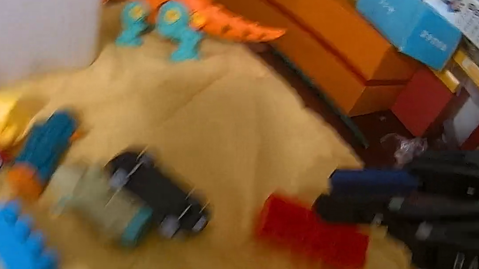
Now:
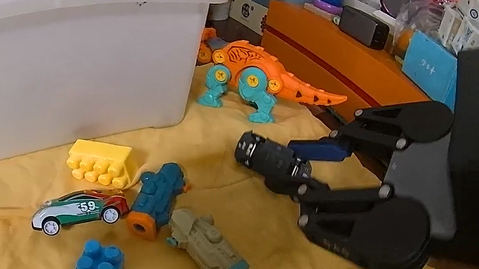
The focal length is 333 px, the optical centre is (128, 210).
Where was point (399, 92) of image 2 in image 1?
[351, 30]
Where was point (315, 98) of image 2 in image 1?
[247, 31]
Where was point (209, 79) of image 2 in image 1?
[125, 17]
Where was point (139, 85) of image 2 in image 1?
[34, 29]
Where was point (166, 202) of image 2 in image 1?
[49, 154]
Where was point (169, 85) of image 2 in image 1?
[70, 25]
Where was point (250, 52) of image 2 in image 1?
out of view
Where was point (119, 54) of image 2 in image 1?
out of view
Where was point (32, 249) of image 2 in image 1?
out of view
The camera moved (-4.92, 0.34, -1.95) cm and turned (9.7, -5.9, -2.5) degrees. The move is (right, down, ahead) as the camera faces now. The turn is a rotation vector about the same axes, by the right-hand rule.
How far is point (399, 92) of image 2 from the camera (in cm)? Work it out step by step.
Match in image 1: (351, 30)
Lens distortion: too large to triangulate
Depth ~ 25.9 cm
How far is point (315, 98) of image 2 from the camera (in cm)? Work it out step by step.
Match in image 1: (247, 31)
Lens distortion: too large to triangulate
Depth ~ 26.8 cm
